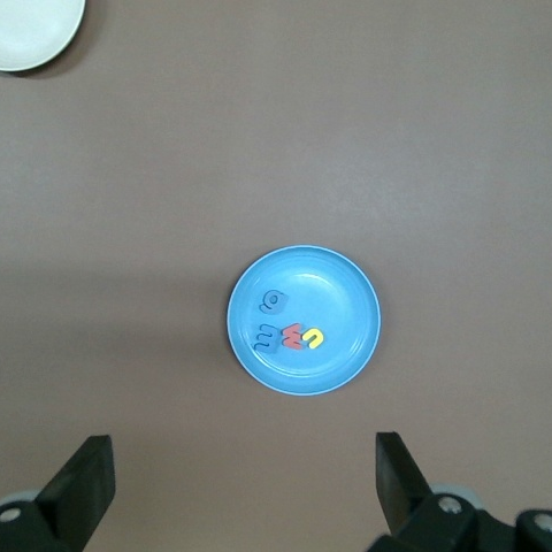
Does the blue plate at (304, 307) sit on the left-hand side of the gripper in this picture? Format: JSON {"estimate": false}
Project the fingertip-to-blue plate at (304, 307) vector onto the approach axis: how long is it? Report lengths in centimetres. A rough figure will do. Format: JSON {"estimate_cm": 42}
